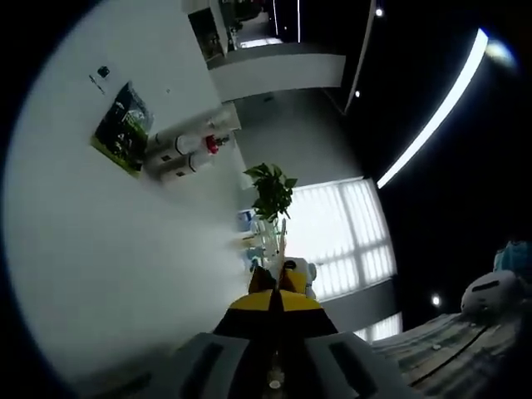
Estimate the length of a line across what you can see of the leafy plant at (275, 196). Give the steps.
True size ~ 32.5 cm
Opposite edges: (268, 166), (279, 213)
Apparent size = sqrt((279 - 268)**2 + (213 - 166)**2) = 48 px
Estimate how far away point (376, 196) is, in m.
2.55
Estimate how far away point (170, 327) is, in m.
0.22
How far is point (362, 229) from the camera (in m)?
2.42
